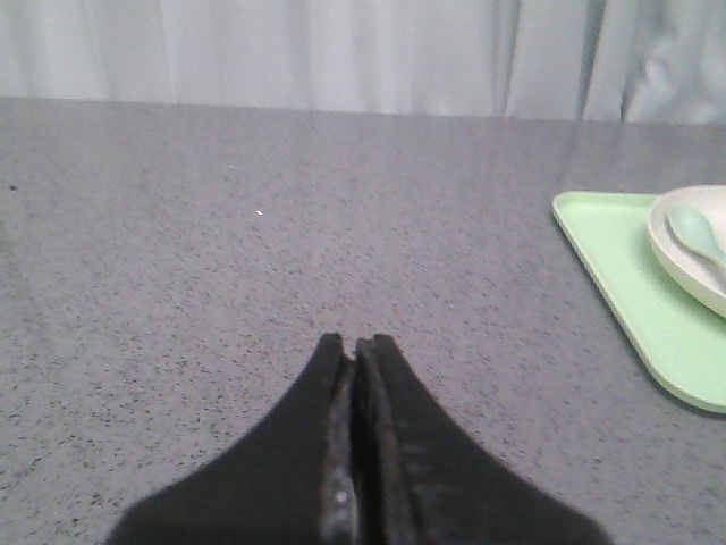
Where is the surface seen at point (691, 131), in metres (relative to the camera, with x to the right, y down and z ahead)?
(0.434, -0.154, 0.745)

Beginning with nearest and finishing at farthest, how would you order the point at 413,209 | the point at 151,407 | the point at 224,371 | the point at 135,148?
the point at 151,407 < the point at 224,371 < the point at 413,209 < the point at 135,148

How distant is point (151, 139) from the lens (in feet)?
2.10

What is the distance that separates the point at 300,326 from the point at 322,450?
12.35 inches

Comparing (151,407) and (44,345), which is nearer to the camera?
(151,407)

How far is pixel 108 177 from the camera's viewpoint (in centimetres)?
55.5

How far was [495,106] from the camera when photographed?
74.7 centimetres

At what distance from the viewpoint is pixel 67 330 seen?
1.209 ft

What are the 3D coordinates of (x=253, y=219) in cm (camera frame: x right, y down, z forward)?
(-9.9, -2.5, 50.1)

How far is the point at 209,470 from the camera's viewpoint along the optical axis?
0.07m

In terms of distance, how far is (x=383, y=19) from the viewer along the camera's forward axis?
26.79 inches

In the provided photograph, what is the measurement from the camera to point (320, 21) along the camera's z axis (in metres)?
0.68

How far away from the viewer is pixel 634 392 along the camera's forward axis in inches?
13.66

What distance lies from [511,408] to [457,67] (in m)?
0.51

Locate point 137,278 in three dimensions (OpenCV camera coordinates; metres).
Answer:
(-0.170, 0.024, 0.419)

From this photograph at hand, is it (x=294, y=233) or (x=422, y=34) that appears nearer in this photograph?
(x=294, y=233)

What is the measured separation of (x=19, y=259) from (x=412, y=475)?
0.45m

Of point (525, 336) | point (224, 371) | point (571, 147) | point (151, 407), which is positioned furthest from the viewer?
point (571, 147)

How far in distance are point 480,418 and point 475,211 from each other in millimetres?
249

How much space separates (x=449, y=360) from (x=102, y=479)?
208 millimetres

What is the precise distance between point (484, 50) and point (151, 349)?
1.805 feet

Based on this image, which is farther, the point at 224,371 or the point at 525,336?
the point at 525,336

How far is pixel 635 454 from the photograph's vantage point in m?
0.31
